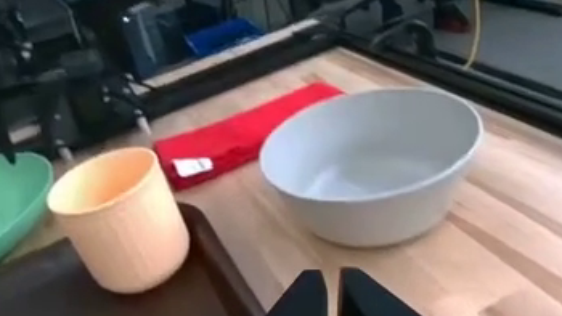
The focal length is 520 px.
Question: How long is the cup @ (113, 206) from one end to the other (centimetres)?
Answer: Best guess, 11.4 centimetres.

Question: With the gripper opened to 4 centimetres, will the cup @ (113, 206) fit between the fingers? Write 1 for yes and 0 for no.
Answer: 0

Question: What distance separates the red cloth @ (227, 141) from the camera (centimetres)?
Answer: About 58.1 centimetres.

